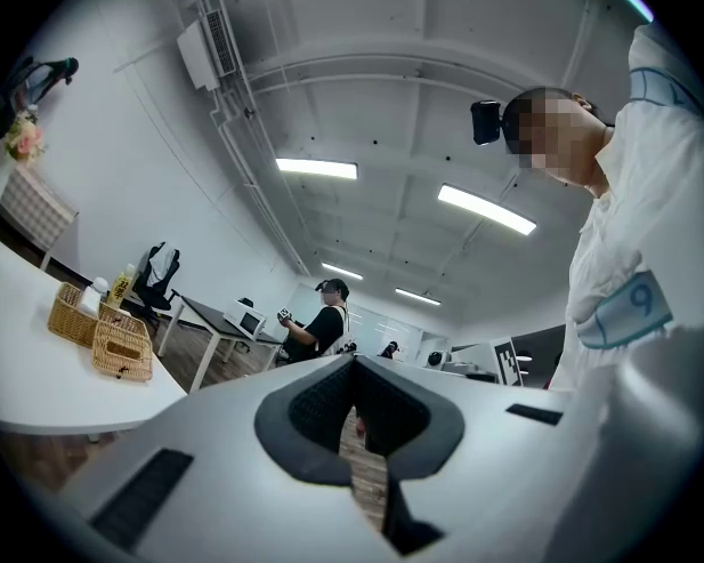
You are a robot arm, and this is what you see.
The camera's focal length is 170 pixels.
Distance of point [215, 305] from camera < 1.5m? no
Looking from the camera, how much further away is point [444, 283] than point [318, 136]? Along the optical axis, point [444, 283] is offset behind point [318, 136] by 2.52m.
How far apart, point to point, are point [364, 290] and point [272, 260]? Point [272, 260] lies at a distance from point [364, 290] of about 3.02m.
Camera-to-point [364, 290] range? The scene depth at point [364, 290] is 5.72m.
What distance is point [247, 263] from the camera at? In camera coordinates, point [247, 263] has a depth of 3.61m.
What is the direct line distance between point [215, 305] and point [445, 234]? The actual distance between point [215, 305] and point [445, 234] is close to 4.99m.
Please tell me the depth of point [445, 234] as seen from the camera. The range from the camera to point [445, 234] is 3.19m.
How far from the camera would you say point [272, 260] is? Point [272, 260] is at a depth of 4.46m.
